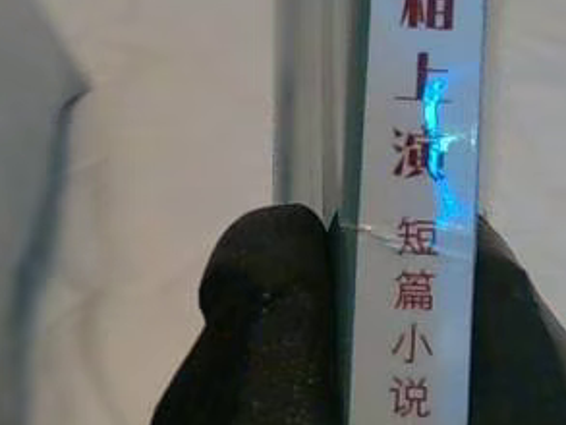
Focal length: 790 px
Input: What's the distance to pixel (559, 151) from the camera position?
Output: Roughly 539 millimeters
Input: What's the distance to pixel (505, 257) from the camera position?
Output: Roughly 75 millimeters
Input: What's the distance to pixel (464, 118) from the camera position?
Output: Roughly 65 millimeters
Input: What's the distance to pixel (130, 362) from the camera position?
Output: Roughly 423 millimeters
